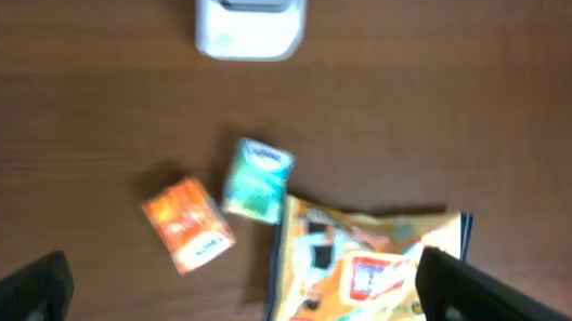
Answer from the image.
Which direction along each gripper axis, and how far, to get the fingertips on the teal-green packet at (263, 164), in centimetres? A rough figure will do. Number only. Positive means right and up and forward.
(2, -9, 22)
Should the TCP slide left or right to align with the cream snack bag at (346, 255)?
right
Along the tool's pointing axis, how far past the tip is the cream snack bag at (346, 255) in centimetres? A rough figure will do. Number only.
18
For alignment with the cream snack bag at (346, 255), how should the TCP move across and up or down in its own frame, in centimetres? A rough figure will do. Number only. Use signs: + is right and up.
(9, -16)
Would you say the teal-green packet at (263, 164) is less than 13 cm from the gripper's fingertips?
no
